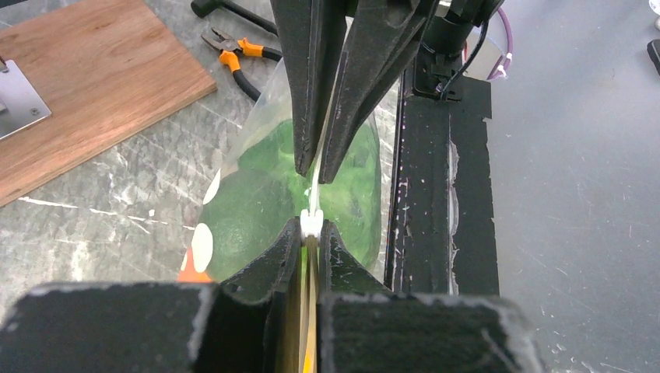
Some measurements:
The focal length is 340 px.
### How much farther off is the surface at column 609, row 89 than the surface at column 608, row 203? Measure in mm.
85

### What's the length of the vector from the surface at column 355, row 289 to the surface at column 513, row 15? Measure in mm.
640

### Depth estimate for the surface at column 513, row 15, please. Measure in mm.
550

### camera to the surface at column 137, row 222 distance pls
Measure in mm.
349

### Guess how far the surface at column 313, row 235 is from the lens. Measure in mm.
126

